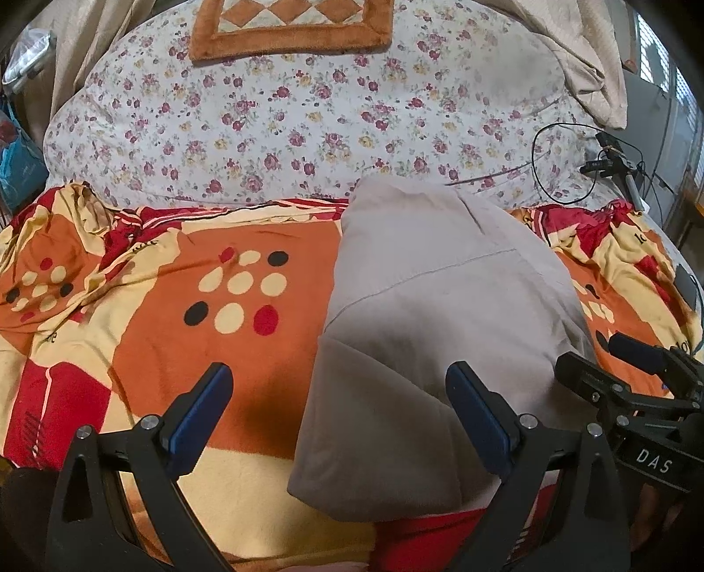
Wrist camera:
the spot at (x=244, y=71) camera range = 0.365m
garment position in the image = (x=431, y=317)
